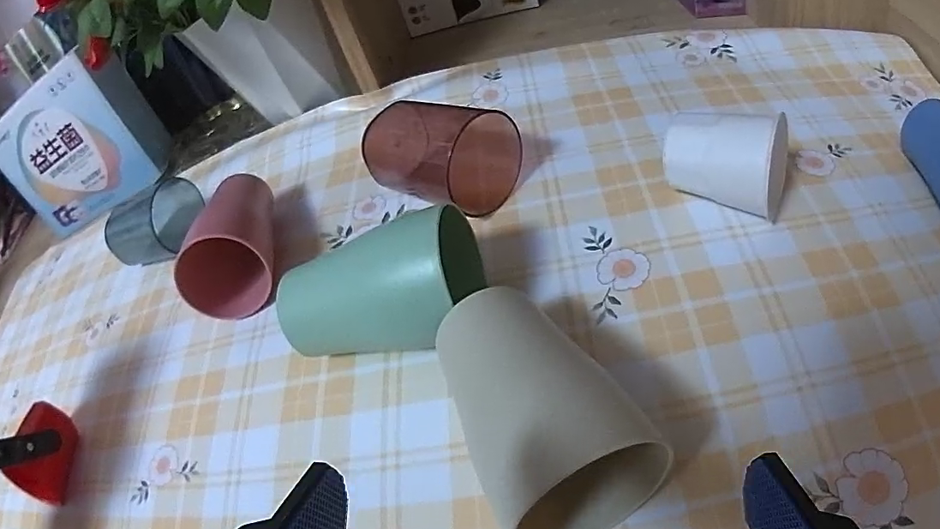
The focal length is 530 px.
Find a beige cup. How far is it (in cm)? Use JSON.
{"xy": [565, 456], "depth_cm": 16.9}
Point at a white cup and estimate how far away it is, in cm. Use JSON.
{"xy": [727, 159], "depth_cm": 27.0}
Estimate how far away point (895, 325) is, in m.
0.244
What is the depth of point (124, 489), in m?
0.272
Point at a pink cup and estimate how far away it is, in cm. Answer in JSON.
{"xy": [222, 274], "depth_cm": 33.6}
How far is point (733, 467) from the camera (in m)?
0.223
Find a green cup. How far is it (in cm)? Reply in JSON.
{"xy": [379, 294], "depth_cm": 24.5}
